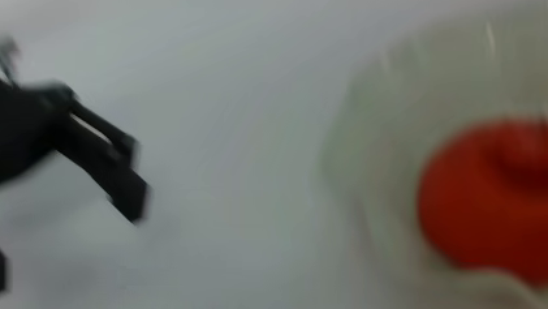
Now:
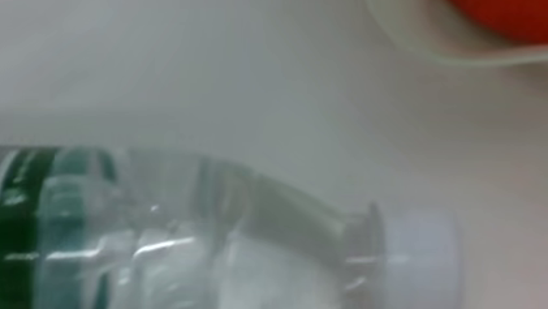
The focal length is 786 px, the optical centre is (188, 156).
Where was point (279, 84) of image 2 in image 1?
[336, 307]
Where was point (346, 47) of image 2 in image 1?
[381, 285]
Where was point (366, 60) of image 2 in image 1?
[394, 293]
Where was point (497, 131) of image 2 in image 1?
out of view
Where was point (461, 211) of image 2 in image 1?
out of view
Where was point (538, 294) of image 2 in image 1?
out of view
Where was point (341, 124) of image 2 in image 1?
out of view
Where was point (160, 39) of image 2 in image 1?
[259, 279]
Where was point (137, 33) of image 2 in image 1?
[244, 274]
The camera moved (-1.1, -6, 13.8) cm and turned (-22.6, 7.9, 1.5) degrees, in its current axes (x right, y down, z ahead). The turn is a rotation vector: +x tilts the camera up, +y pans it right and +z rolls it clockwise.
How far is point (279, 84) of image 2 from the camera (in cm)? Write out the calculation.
Match in image 1: (336, 307)
Lens distortion: small
Corrected for the turn = (336, 307) rotated by (22.6, -7.9, -1.5) degrees = (225, -10)
Disparity in y = -10 - 84 = -94 px
Pixels from centre = -10 - 156 = -166 px
Depth = (focal length * move down - pixels from centre * move ahead) / disparity = (786 * (-6) - (-166) * 13.8) / (-94) = (-4716 - (-2290.8)) / (-94) = -2425.2 / (-94) = 25.8 cm
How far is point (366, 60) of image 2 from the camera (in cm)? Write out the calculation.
Match in image 1: (394, 293)
Lens distortion: small
Corrected for the turn = (394, 293) rotated by (22.6, -7.9, -1.5) degrees = (281, -25)
Disparity in x = 281 - 366 = -85 px
Pixels from centre = 281 - 188 = 93 px
Depth = (focal length * move right - pixels from centre * move ahead) / disparity = (786 * (-1.1) - 93 * 13.8) / (-85) = (-864.6 - 1283.4) / (-85) = -2148 / (-85) = 25.3 cm
